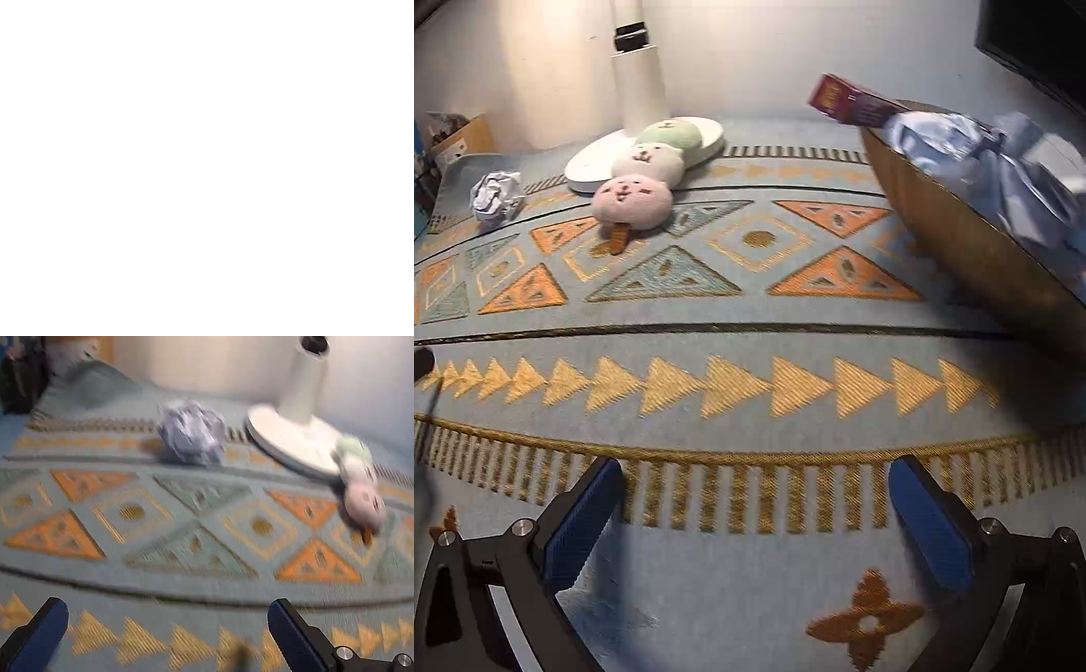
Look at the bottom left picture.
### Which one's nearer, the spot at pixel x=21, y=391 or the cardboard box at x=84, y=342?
The cardboard box at x=84, y=342.

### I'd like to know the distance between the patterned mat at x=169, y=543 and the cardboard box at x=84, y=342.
26.7 cm.

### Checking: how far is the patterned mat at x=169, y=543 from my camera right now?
17.0 cm.

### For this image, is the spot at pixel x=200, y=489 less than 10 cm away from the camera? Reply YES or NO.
NO.

